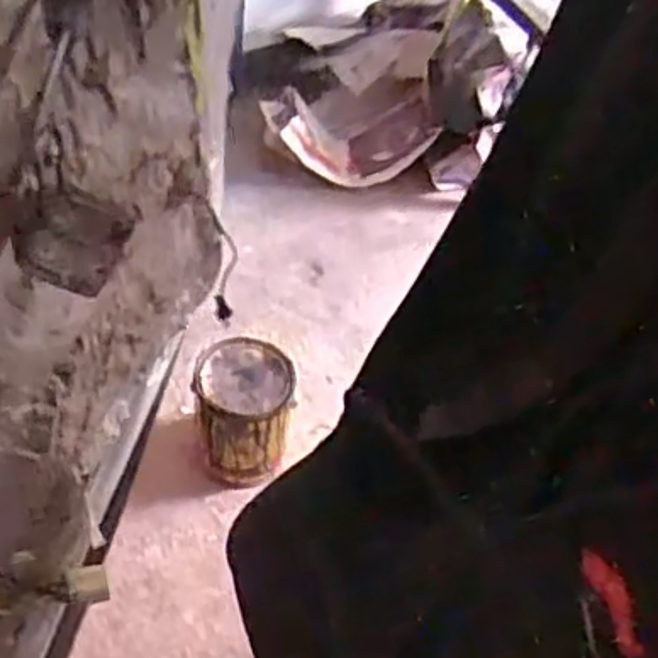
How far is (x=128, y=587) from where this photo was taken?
1.53 metres

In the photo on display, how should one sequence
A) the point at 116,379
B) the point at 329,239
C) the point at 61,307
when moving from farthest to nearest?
the point at 329,239 > the point at 116,379 > the point at 61,307

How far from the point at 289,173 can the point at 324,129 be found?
0.394ft

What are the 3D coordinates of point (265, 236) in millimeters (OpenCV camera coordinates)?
(-136, -194, 2026)

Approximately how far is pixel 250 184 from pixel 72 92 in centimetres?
156.4

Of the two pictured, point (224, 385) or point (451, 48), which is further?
point (451, 48)

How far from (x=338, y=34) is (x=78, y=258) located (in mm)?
1869

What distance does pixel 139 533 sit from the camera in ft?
5.22

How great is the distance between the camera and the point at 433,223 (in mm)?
2054

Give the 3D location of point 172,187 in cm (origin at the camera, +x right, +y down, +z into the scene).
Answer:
(-13.1, -11.8, 79.4)

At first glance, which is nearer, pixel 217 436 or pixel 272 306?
pixel 217 436

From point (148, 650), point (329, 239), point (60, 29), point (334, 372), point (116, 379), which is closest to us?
point (60, 29)

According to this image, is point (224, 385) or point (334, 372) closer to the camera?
point (224, 385)

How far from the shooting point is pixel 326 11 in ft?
7.43

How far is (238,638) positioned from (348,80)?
122.0 cm

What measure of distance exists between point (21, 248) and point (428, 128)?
1.66 meters

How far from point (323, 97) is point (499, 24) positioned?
42.1 centimetres

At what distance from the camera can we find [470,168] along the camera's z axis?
2143 mm

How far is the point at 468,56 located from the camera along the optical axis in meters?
1.95

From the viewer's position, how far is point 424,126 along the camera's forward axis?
209.5 centimetres

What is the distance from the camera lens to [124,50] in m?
0.62

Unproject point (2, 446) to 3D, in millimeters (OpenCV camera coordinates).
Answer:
(-208, 75, 588)

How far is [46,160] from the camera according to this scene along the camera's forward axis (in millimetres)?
518
